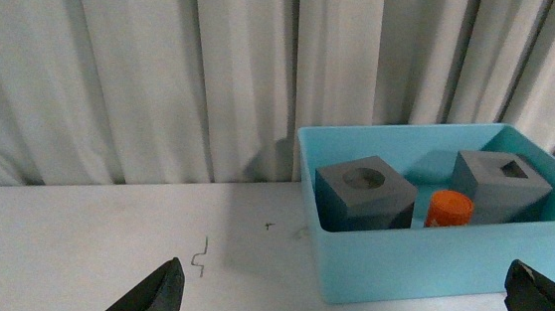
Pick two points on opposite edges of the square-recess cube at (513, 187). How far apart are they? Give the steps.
Actual size ≈ 12.0 cm
Opposite edges: (451, 187), (551, 187)
Size in pixels = 551 - 451 = 100 px
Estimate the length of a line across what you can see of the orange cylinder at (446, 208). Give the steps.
Actual size ≈ 4.7 cm
Opposite edges: (429, 208), (472, 208)
Size in pixels = 472 - 429 = 43 px
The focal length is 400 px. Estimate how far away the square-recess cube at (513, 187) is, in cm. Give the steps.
Depth = focal length * actual size / size in pixels = 400 * 12.0 / 100 = 48.0 cm
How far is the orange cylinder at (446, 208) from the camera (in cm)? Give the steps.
Depth = focal length * actual size / size in pixels = 400 * 4.7 / 43 = 43.7 cm
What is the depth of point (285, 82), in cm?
53.6
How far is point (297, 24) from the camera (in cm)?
49.9
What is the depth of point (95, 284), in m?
0.443
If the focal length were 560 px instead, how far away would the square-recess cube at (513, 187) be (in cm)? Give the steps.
Depth = focal length * actual size / size in pixels = 560 * 12.0 / 100 = 67.2 cm
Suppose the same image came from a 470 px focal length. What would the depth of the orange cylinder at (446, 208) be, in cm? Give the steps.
Depth = focal length * actual size / size in pixels = 470 * 4.7 / 43 = 51.4 cm
